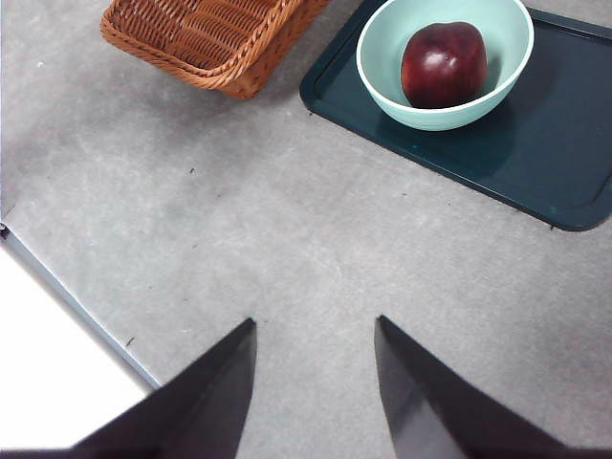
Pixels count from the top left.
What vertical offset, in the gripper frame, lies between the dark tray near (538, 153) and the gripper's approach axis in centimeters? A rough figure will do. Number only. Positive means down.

-1

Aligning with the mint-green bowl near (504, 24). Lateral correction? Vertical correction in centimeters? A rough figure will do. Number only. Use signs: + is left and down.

(-14, -10)

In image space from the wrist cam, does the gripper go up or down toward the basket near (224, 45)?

up

